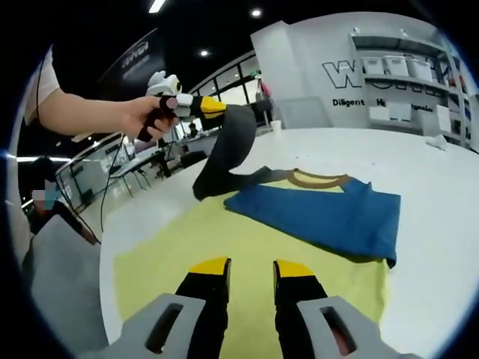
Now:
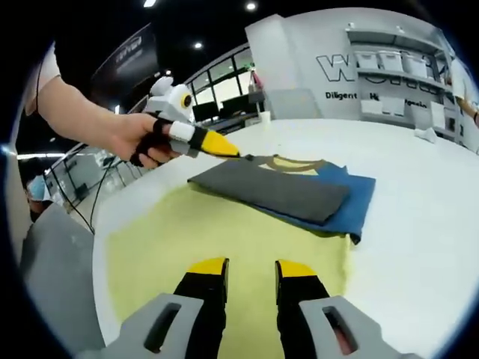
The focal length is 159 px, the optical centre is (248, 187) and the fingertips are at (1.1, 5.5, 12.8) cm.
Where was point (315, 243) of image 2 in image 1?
[351, 269]
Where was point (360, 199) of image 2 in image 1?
[389, 218]
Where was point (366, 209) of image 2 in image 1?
[396, 230]
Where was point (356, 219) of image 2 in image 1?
[388, 241]
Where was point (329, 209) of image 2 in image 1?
[360, 230]
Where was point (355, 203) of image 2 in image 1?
[384, 224]
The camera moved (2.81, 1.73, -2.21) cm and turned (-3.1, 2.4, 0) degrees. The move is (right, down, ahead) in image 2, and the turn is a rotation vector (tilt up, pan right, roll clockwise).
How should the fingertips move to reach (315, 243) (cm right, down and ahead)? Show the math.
Match in image 1: (351, 269)
Lens distortion: too large to triangulate
Depth ≈ 15.1 cm
Right of the camera ≈ 7.1 cm
Down from the camera ≈ 6.0 cm
From the fingertips = (right, down, depth) - fingertips = (7.1, 6.0, 15.1) - (1.1, 5.5, 12.8) = (6.0, 0.5, 2.3) cm
Would closing now pinch that exact spot? no
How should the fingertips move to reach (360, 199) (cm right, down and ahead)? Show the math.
Match in image 1: (389, 218)
Lens distortion: too large to triangulate
Depth ≈ 17.7 cm
Right of the camera ≈ 15.1 cm
Down from the camera ≈ 1.6 cm
From the fingertips = (right, down, depth) - fingertips = (15.1, 1.6, 17.7) - (1.1, 5.5, 12.8) = (14.0, -3.9, 4.9) cm
Would closing now pinch that exact spot? no
